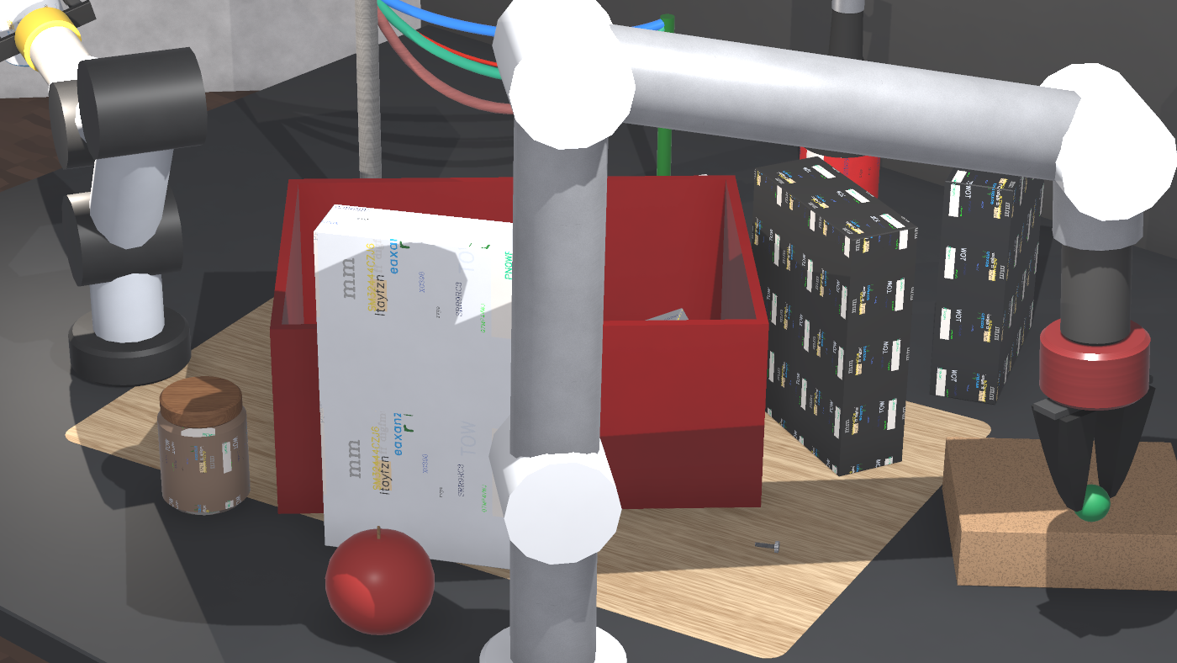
Depth check: which is nearer the camera, the surface at (838, 82) or the jar located at (203, 445)?
the surface at (838, 82)

closest to cam between the ball located at (1095, 504) and the surface at (76, 120)?
the ball located at (1095, 504)

Which is at a greater distance from the camera, the surface at (936, 260) or the surface at (727, 468)?
the surface at (936, 260)

Determine the distance from the surface at (76, 120) to the jar located at (203, 445). A rough figure will do. Spell it out.
forty-four centimetres

Verify: the surface at (181, 197) has smaller depth from the camera than the surface at (160, 418).
no

What depth does the camera see the box located at (414, 377) at? A rough figure will do. Spell it out.
two hundred nineteen centimetres

Please tell me the depth of the surface at (937, 382) as seen from the camera. A rough figure will do. Spell it out.
two hundred fifty-one centimetres

Work out how far the box located at (414, 377) is from the ball located at (1095, 504). A rough figure will do. Spell it out.
fifty-three centimetres

